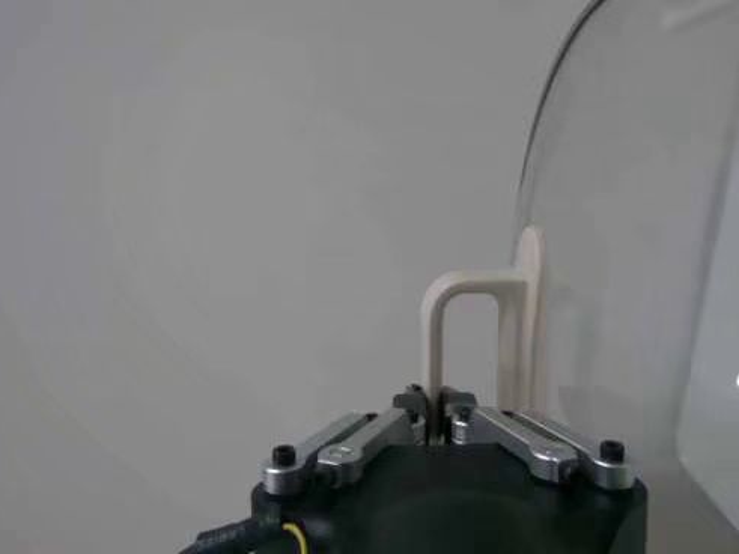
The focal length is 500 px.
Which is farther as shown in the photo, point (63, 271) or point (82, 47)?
point (63, 271)

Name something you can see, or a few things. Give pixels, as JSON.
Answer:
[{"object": "cover", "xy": [705, 226]}]

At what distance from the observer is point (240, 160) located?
0.575 metres

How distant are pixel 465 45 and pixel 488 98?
0.197 feet

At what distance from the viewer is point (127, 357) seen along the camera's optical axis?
0.646m

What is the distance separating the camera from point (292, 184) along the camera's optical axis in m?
0.570

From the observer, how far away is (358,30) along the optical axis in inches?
21.22

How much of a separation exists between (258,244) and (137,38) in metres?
0.261

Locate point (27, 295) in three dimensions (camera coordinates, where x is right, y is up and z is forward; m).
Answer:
(-0.431, -0.024, 0.654)

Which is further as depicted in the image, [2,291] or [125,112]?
[2,291]

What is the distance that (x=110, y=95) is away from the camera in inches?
23.07

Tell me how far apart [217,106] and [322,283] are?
0.231 metres

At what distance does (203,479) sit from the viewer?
0.666m

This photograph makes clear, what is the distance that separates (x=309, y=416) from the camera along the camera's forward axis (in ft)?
2.052

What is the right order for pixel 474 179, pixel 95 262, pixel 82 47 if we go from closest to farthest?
1. pixel 474 179
2. pixel 82 47
3. pixel 95 262

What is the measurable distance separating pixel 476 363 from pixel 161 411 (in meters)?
0.407

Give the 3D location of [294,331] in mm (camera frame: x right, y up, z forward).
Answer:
(-89, -66, 601)

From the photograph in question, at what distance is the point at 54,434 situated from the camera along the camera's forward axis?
0.687m
